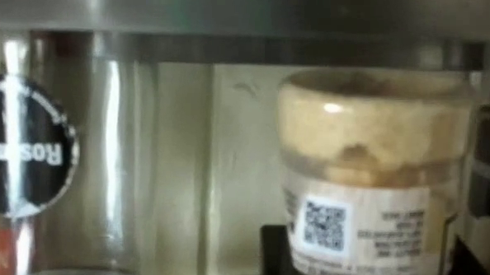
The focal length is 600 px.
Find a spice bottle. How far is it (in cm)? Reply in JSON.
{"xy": [372, 123], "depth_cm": 11.7}
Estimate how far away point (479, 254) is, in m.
0.171
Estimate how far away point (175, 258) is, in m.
0.209
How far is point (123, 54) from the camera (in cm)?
14.2
